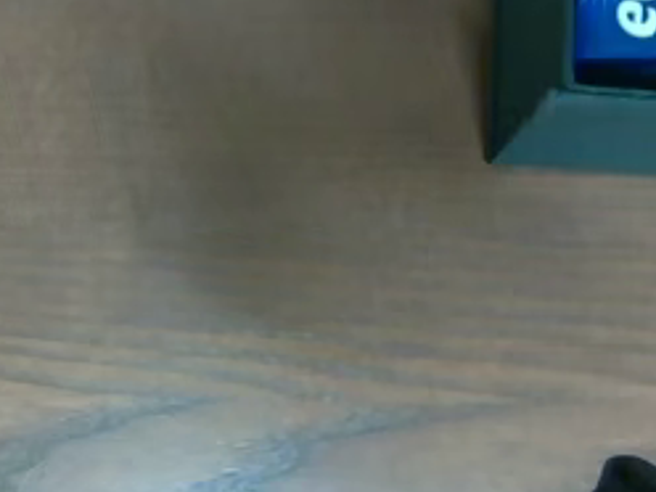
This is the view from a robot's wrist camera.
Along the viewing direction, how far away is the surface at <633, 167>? 0.315 m
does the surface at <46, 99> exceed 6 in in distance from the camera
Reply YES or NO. YES
